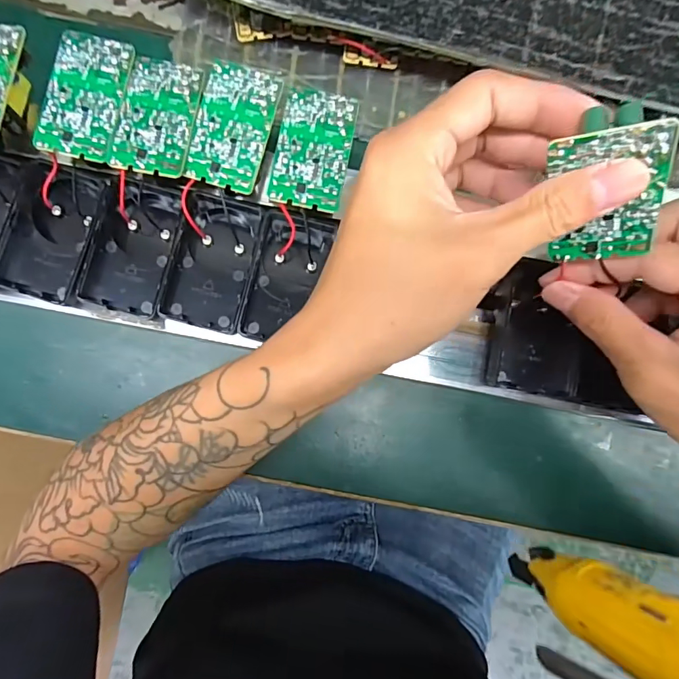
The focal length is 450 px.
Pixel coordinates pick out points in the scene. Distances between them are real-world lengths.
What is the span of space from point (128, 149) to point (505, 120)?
170mm

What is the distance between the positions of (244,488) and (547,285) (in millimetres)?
348

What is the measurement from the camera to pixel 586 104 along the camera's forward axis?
17.3 centimetres

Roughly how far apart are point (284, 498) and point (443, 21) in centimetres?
41.9

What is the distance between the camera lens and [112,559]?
0.25 meters

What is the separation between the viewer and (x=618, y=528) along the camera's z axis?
34.4 centimetres

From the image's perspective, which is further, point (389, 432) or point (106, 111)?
point (389, 432)

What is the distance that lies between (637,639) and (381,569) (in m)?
0.30

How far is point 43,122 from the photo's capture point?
0.678ft

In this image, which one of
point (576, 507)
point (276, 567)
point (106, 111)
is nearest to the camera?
point (106, 111)

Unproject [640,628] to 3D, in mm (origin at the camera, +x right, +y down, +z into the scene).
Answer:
(107, 105, 171)

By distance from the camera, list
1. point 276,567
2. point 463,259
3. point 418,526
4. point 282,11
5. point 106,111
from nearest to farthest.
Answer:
point 463,259 < point 106,111 < point 282,11 < point 276,567 < point 418,526

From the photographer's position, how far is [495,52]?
290 millimetres

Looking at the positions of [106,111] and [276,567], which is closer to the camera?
[106,111]

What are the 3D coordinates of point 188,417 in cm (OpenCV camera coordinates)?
(-7.1, 3.7, 20.1)

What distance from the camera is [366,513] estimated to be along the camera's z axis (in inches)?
19.21

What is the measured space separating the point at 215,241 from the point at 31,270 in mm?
100

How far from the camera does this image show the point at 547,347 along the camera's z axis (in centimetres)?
27.9

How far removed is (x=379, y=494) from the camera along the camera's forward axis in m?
0.32

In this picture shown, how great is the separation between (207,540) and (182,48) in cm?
43.3

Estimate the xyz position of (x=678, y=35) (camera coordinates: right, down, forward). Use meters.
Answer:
(0.209, -0.189, 0.306)

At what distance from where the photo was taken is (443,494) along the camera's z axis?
1.072 ft

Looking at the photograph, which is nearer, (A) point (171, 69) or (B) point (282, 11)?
(A) point (171, 69)
